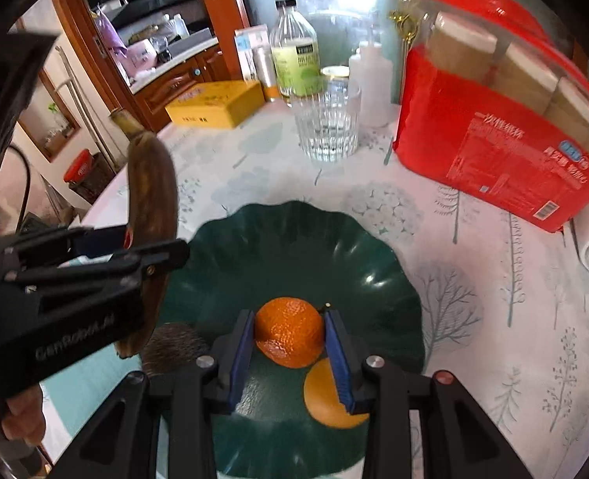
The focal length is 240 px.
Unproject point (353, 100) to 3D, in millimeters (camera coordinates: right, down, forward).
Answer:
(64, -152, 223)

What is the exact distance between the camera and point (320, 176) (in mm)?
271

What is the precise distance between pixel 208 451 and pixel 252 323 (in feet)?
0.230

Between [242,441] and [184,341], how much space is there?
0.094 m

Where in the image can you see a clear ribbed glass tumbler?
[327,118]

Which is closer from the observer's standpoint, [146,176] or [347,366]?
[347,366]

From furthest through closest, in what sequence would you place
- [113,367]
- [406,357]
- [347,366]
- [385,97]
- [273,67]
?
1. [273,67]
2. [385,97]
3. [113,367]
4. [406,357]
5. [347,366]

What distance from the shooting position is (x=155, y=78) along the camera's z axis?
84.8 centimetres

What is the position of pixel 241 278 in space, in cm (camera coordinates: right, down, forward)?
(-4.7, 3.5, 21.0)

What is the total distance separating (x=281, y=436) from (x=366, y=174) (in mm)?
274

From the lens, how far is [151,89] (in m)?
0.875

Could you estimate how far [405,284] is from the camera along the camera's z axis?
0.169 metres

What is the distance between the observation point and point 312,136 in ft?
0.876

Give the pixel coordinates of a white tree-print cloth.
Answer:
[484, 298]

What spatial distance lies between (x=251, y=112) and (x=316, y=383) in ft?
1.326

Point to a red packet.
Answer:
(495, 149)

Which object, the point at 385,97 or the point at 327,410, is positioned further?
the point at 385,97

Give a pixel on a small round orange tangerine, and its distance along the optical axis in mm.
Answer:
(288, 329), 99 mm

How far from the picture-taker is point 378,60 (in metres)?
0.228

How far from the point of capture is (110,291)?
6.3cm

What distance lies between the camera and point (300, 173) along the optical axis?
0.908 feet

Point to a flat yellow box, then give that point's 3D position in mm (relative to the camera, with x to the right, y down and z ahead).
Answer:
(218, 102), at (-122, -225, 329)
